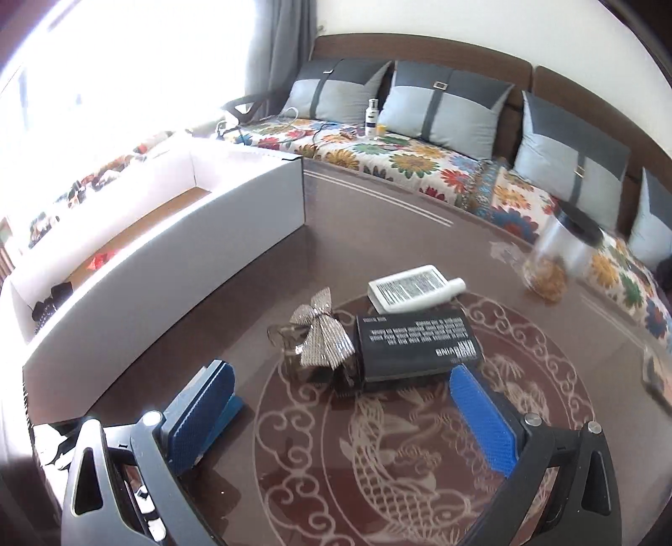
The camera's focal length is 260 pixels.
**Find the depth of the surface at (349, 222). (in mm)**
363 mm

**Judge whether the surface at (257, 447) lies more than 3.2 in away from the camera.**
Yep

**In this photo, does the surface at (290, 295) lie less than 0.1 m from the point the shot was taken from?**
Nope

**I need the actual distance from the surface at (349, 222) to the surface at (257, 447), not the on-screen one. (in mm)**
304 mm

